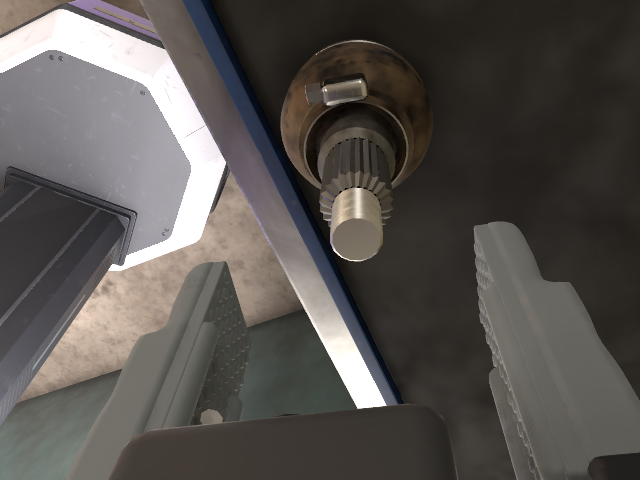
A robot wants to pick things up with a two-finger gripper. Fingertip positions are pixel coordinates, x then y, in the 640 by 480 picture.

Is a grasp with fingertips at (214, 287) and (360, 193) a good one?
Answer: No

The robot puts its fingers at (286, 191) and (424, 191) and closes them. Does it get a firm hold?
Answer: Yes

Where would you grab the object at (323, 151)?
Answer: [[297, 171], [418, 190]]

